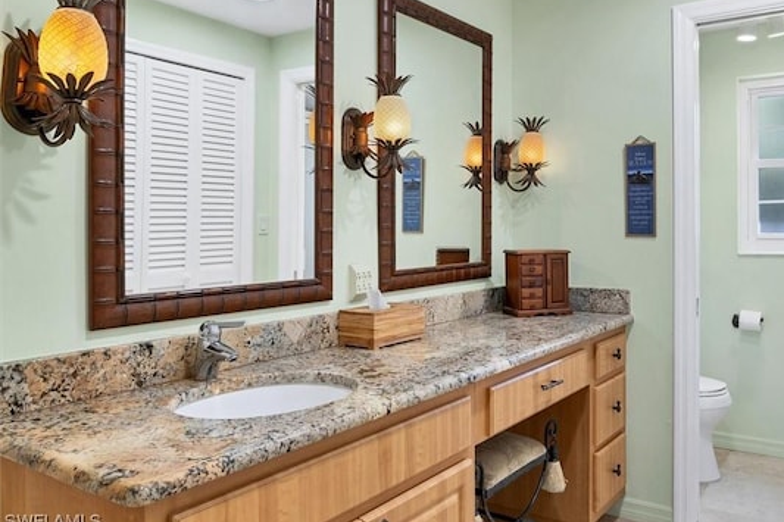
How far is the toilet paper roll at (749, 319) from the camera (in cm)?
357.6
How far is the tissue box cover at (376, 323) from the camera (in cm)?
204.7
